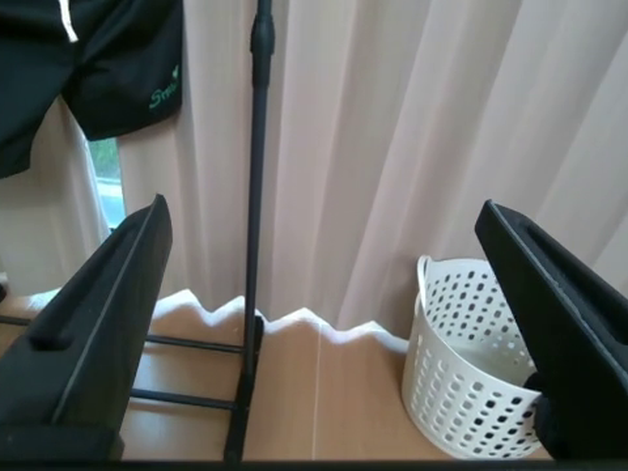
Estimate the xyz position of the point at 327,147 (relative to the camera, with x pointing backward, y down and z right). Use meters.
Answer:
(-0.961, -0.197, 0.032)

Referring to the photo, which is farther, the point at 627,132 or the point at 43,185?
the point at 43,185

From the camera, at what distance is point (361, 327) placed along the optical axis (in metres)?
1.248

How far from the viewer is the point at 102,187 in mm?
1023

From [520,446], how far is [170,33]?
1054 mm

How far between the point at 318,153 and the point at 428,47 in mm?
309

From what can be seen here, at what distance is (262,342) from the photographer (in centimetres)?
117.4

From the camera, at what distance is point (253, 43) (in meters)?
0.587

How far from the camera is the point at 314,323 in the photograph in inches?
49.17

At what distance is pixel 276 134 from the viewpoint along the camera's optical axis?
872mm

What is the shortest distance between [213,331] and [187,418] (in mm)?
266

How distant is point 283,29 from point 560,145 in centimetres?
59.3

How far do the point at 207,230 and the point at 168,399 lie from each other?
0.406 metres

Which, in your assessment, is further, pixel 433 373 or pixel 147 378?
pixel 147 378

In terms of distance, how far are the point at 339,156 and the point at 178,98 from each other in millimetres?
364

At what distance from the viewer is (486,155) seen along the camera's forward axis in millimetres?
888

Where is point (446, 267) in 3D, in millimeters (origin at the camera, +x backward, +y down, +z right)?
(-1050, 78, 323)

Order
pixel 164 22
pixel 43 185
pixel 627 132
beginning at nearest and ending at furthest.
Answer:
pixel 164 22
pixel 627 132
pixel 43 185

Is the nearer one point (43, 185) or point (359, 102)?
point (359, 102)

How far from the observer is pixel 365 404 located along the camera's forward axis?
106.2 centimetres

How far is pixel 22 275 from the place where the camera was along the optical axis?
3.732ft

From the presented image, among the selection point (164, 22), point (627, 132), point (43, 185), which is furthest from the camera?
point (43, 185)

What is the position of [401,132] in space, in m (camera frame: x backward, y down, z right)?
(-0.860, -0.205, 0.174)
